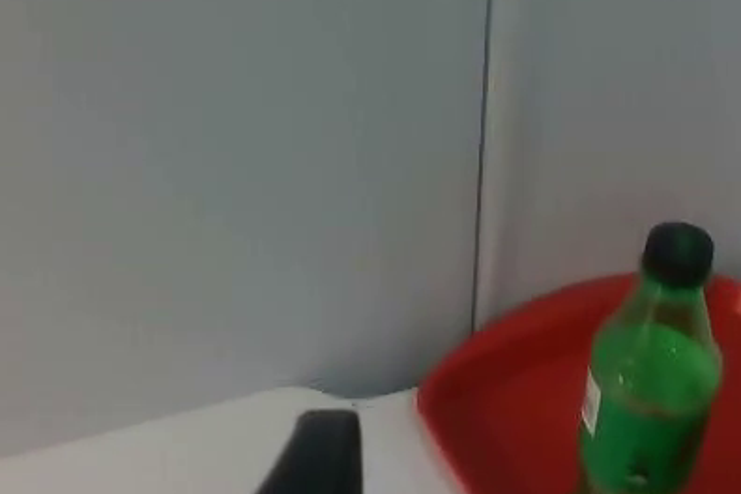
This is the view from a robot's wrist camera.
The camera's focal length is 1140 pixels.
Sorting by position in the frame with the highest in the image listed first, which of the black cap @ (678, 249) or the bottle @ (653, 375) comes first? the black cap
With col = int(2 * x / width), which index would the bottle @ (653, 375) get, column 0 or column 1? column 1
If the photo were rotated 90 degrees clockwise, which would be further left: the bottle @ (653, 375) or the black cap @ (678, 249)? the bottle
